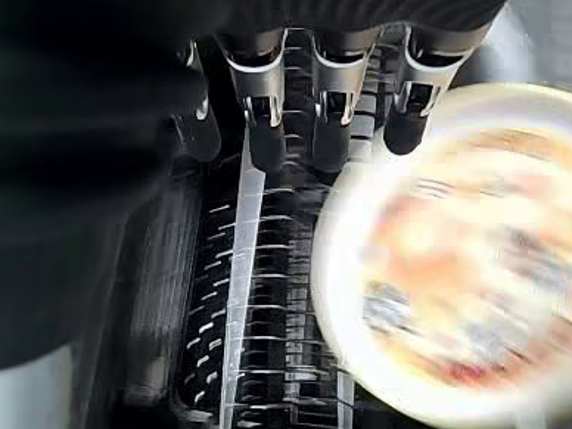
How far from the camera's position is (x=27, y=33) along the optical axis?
0.045 meters

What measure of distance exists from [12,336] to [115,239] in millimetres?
18

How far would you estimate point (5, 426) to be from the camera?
0.216 ft

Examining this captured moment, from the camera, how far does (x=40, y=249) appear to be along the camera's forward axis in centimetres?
5.9

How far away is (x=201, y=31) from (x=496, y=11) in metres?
0.057

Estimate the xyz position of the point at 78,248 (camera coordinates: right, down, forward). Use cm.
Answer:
(-2.8, 0.5, 6.4)

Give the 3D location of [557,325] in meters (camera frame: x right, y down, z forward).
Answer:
(0.151, 0.062, 0.253)

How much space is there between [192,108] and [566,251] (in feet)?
0.839

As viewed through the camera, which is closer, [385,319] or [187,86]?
[187,86]

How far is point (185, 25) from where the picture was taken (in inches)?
2.36

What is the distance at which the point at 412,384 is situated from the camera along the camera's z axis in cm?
26.9

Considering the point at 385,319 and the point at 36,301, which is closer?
the point at 36,301

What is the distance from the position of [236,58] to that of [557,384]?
0.240 m

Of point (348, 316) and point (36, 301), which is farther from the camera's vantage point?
point (348, 316)

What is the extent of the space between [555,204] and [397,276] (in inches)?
3.87

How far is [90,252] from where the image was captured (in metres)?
0.066

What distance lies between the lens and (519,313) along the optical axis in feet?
0.857

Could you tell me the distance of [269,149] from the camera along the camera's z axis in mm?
169

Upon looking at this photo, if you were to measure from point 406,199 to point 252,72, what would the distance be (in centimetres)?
18.4

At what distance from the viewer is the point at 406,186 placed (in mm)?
292

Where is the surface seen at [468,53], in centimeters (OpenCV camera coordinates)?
(4.3, -3.8, 10.9)
